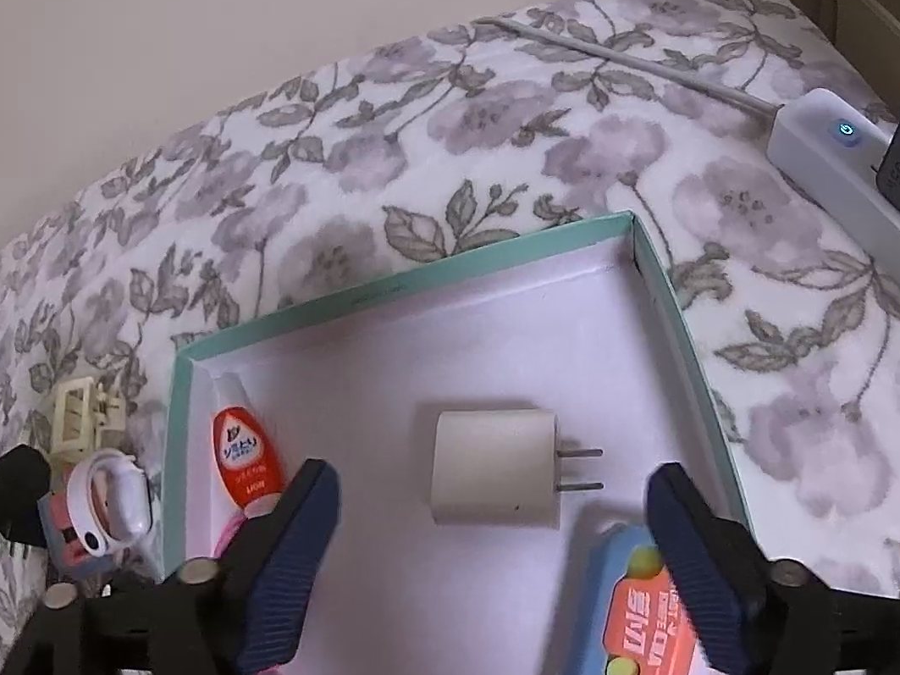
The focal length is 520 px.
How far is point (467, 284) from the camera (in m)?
0.225
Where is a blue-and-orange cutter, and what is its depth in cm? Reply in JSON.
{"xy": [636, 629], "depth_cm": 13.8}
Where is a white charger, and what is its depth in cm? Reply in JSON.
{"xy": [492, 464], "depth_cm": 16.9}
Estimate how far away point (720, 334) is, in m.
0.200
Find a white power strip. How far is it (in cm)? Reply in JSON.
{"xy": [843, 180], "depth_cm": 19.0}
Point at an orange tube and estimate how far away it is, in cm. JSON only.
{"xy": [242, 456], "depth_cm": 20.4}
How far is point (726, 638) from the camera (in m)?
0.065
